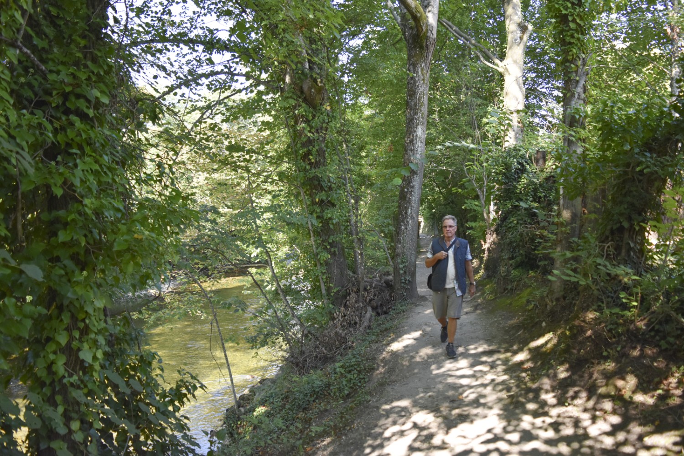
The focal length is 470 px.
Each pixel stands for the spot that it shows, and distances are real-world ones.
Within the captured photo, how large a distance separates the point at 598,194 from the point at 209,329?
14871mm

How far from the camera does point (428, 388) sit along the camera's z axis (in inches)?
238

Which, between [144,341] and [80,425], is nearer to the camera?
[80,425]

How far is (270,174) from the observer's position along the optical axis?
10.3 m

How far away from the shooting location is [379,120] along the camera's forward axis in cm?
1975

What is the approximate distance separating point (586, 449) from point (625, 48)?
18.5 meters

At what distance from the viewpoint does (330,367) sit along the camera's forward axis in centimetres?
820

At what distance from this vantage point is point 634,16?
16672 mm

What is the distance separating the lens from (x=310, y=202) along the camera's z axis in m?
11.1

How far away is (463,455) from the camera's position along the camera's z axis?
4.46 m

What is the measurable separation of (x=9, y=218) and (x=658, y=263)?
5.85m

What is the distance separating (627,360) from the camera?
14.8 ft

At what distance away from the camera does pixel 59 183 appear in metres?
3.24

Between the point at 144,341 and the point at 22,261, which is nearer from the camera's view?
the point at 22,261

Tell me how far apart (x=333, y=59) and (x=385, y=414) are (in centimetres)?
908

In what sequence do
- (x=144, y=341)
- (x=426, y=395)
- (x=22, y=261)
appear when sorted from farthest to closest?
(x=426, y=395)
(x=144, y=341)
(x=22, y=261)

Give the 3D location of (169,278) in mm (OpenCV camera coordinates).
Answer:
(-1678, 490, 4574)

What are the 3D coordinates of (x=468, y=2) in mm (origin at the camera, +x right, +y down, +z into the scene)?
(4529, -8070, 16844)

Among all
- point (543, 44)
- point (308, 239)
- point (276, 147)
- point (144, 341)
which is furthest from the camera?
point (543, 44)

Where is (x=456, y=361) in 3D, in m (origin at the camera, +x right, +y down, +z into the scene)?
(1.62, 1.89, 6.66)

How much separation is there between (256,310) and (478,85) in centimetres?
1374

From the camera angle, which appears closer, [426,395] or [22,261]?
[22,261]

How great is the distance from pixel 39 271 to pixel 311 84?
27.9 ft
